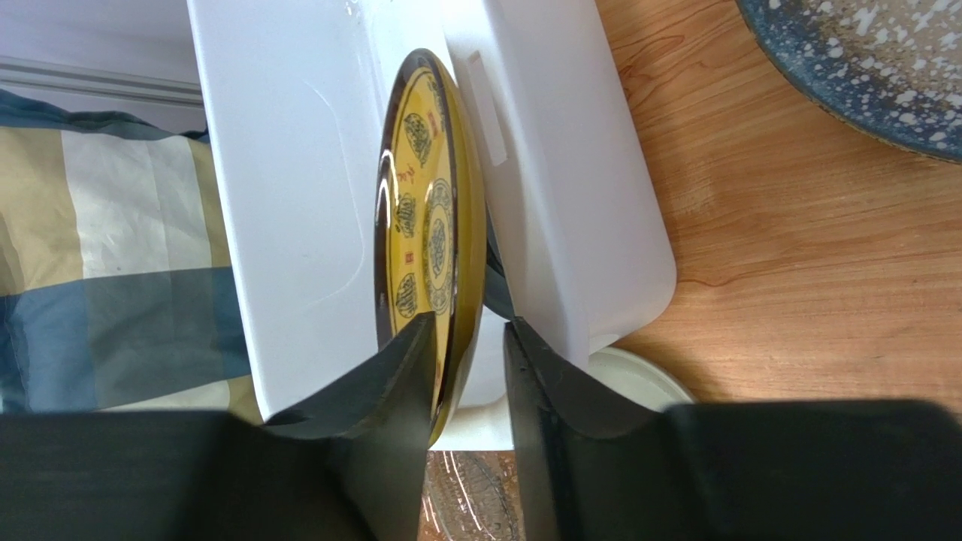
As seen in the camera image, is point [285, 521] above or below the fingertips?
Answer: below
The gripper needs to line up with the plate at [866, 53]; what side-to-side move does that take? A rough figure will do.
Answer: 0.15 metres right
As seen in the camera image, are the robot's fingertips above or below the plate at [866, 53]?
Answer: below
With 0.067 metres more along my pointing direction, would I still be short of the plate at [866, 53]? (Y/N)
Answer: Y
